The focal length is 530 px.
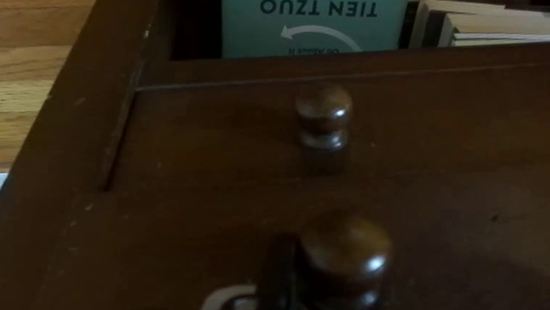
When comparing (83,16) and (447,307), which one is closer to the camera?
(447,307)

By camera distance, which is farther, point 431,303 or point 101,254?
point 101,254

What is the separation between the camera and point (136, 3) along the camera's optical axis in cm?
34.2

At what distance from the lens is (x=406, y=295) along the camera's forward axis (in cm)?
16.6

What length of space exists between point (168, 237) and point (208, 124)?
2.89 inches

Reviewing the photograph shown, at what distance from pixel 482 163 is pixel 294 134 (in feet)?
0.28

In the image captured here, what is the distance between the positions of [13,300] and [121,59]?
5.84 inches

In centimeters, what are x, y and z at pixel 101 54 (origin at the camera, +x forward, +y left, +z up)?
(29.7, 9.0, 5.2)

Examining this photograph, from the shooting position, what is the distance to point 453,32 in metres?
0.46

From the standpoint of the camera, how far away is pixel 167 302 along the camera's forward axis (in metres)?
0.17

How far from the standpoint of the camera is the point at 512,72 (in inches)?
10.68

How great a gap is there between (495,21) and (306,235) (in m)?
0.39

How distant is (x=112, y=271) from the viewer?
185 mm

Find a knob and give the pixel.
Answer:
(345,253)

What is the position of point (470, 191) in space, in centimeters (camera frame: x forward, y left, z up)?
(20.1, -7.7, -1.4)

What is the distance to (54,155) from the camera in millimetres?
236

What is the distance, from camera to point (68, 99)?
0.27 metres
